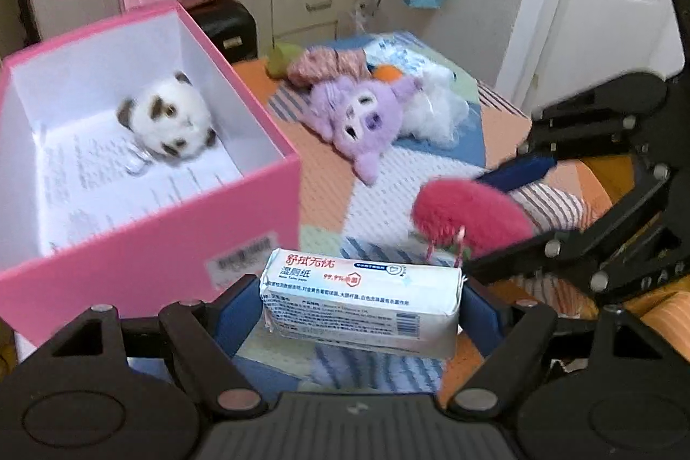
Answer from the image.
Input: Hit the pink fuzzy toy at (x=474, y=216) from its right side, as seen in the image: would it move toward the picture's middle?
Output: yes
Input: If pixel size alone were used to judge real size, would that method underestimate or overestimate the purple plush relative to the pink fuzzy toy?
Output: underestimate
Input: After mirroring the image horizontally, which of the two has the larger x coordinate, the pink fuzzy toy or the purple plush?
Output: the purple plush
Input: After mirroring the image top-to-bottom, which would appear higher, the pink fuzzy toy or the purple plush?
Output: the pink fuzzy toy
Input: Which of the purple plush or the pink fuzzy toy would a ball rolled straight from the camera at constant speed take longer to hit, if aimed at each in turn?
Output: the purple plush
